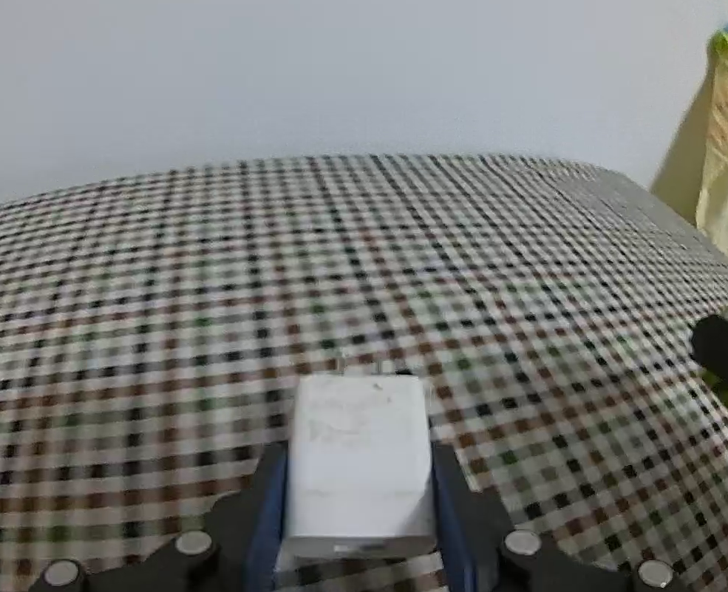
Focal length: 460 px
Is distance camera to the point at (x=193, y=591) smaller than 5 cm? No
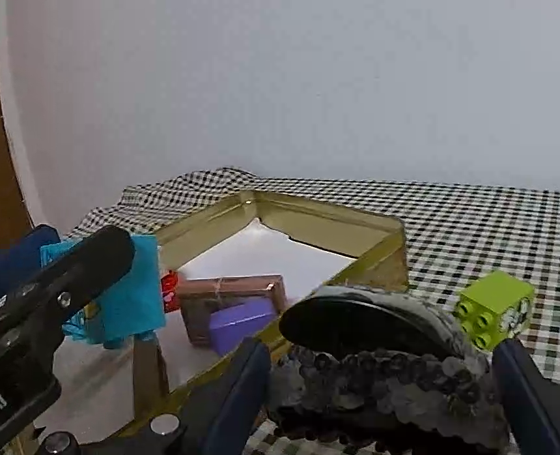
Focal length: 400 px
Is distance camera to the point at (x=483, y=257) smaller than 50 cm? Yes
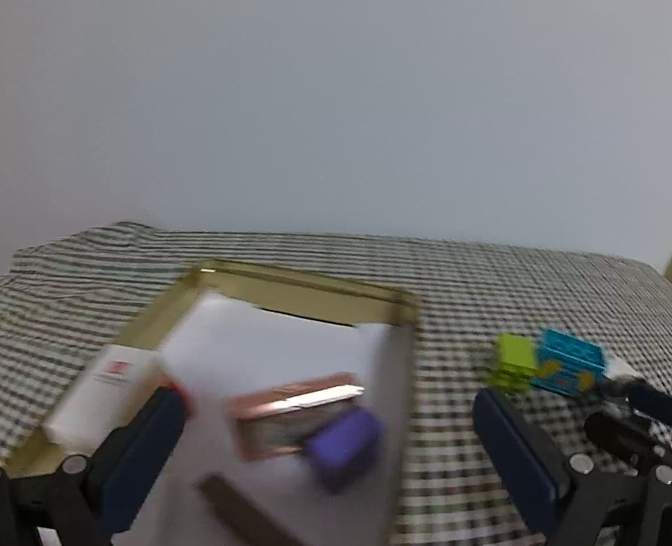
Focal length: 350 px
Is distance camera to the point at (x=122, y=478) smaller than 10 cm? Yes
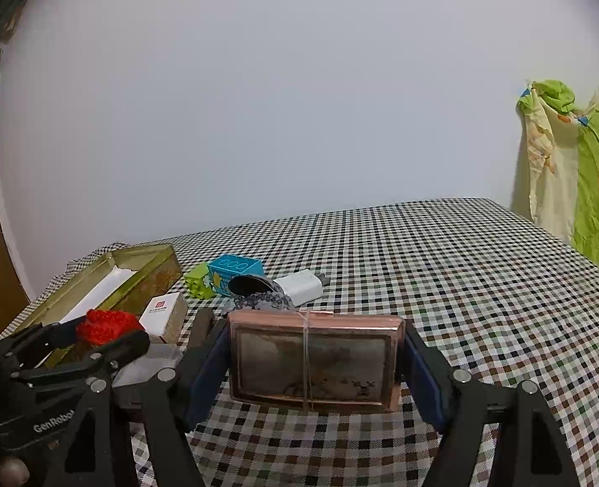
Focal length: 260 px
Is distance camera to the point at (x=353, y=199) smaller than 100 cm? Yes
